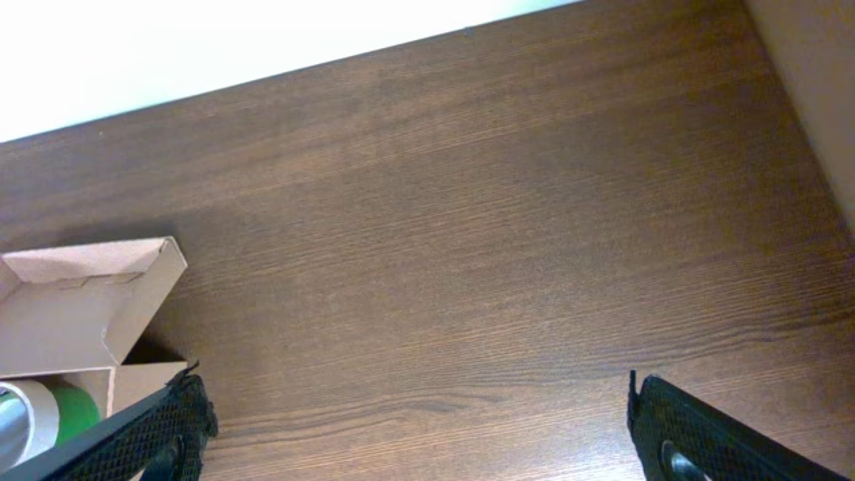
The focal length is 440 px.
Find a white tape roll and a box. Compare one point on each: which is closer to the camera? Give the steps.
White tape roll: pixel (34, 394), depth ≈ 39.7 cm
Box: pixel (84, 293), depth ≈ 46.0 cm
Compare the depths: 39.7 < 46.0
Answer: white tape roll
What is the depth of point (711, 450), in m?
0.070
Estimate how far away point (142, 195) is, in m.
0.514
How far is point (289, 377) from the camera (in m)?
0.449
